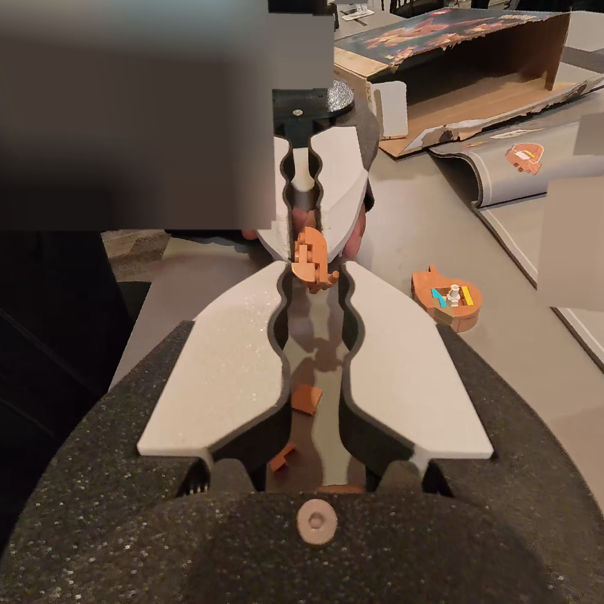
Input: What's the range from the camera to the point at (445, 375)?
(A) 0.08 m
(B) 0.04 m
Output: A
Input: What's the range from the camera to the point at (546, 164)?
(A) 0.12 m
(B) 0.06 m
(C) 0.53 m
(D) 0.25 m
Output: D
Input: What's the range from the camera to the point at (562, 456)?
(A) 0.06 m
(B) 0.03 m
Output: A
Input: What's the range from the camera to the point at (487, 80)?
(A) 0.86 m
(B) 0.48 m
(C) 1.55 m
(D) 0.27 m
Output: B
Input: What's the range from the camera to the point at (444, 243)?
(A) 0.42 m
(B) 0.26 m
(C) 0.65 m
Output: B
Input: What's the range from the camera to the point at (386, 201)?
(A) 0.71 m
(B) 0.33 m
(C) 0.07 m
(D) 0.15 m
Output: B
